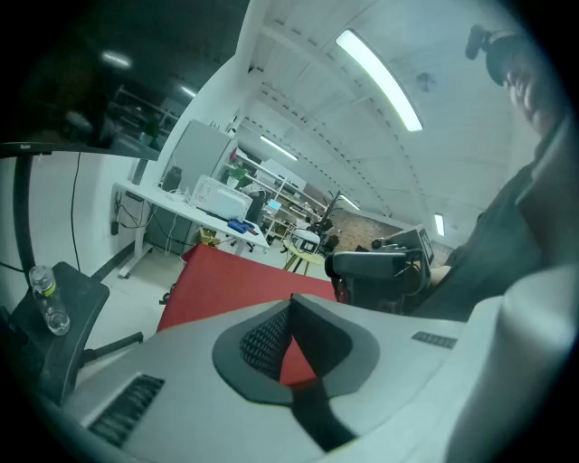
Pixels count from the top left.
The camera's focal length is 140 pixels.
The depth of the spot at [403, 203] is 3240 millimeters.
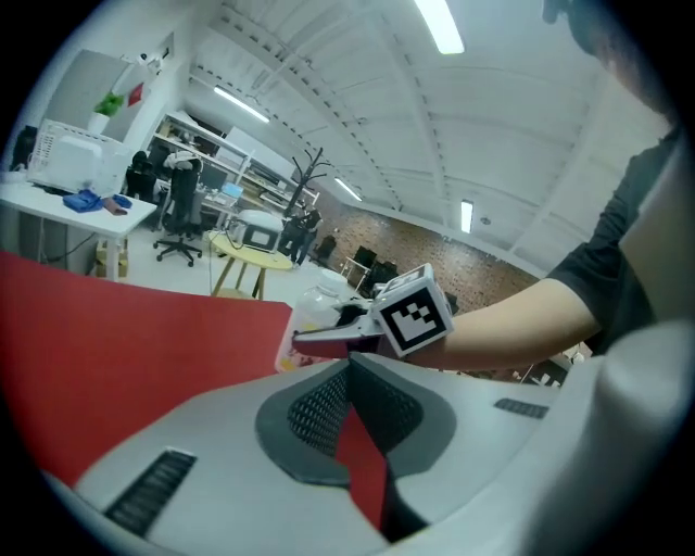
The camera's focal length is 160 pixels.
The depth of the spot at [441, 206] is 3020 millimeters.
